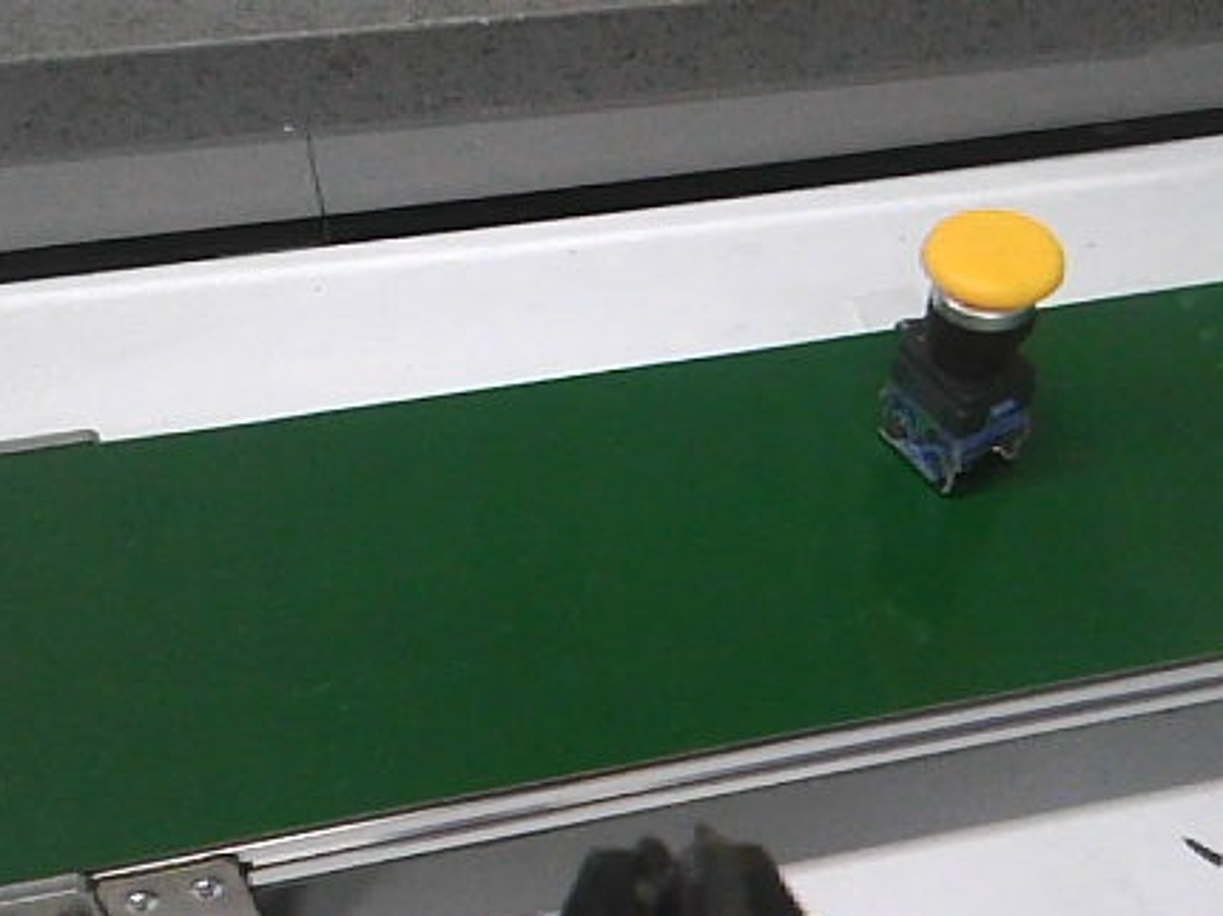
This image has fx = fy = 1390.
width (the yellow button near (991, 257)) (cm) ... 3.5
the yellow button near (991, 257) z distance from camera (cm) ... 36.4
